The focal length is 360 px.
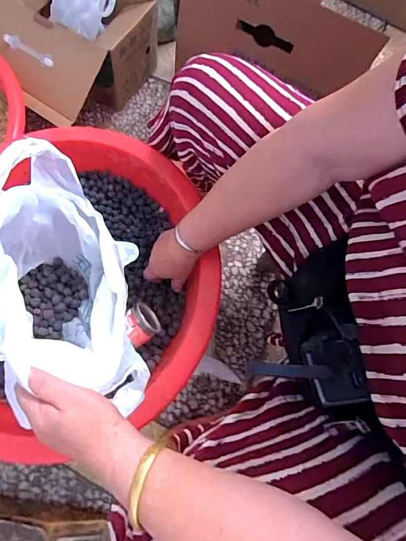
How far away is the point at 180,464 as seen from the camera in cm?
31.2

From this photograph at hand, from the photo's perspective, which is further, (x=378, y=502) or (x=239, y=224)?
(x=239, y=224)

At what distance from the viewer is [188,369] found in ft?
1.729

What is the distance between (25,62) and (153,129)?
18.06 inches

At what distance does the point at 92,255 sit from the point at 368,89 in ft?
1.319

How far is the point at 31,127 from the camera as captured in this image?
2.939ft

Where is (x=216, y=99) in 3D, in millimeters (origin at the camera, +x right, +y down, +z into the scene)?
(10, -205, 399)

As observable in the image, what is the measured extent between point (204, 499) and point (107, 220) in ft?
1.599

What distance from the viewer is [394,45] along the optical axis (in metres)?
1.075

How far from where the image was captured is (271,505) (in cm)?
30.2

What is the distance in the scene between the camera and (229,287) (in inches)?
34.31

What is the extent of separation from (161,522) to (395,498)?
208 mm

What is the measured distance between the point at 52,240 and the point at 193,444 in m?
0.350

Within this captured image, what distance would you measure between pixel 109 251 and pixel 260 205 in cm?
22.0

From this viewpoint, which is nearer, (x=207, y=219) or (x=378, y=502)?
(x=378, y=502)

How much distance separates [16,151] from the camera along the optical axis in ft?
1.207

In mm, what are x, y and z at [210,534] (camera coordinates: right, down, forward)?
(-3, 170, 281)

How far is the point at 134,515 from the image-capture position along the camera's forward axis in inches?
11.78

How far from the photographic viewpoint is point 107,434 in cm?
30.9

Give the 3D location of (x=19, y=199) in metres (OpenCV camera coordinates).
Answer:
(-0.221, -0.089, 0.386)
